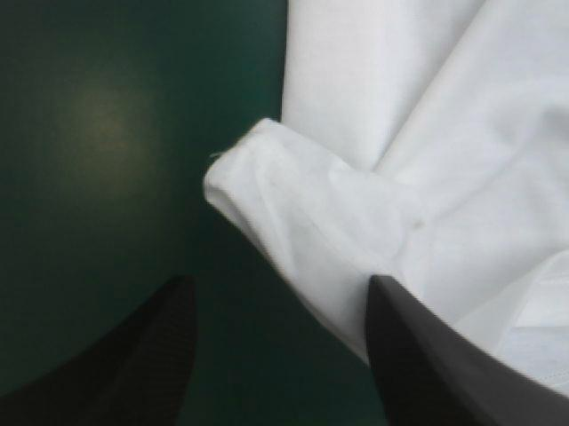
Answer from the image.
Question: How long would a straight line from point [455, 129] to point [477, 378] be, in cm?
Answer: That's roughly 11.8 centimeters.

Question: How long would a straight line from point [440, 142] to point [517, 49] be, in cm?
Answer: That's roughly 4.3 centimeters.

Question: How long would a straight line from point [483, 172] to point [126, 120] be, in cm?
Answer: That's roughly 14.3 centimeters.

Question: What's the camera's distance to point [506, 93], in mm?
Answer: Approximately 167 millimeters.

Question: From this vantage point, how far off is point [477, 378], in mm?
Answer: It's 71 millimeters away.

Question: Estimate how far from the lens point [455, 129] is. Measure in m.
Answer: The depth is 0.170 meters.

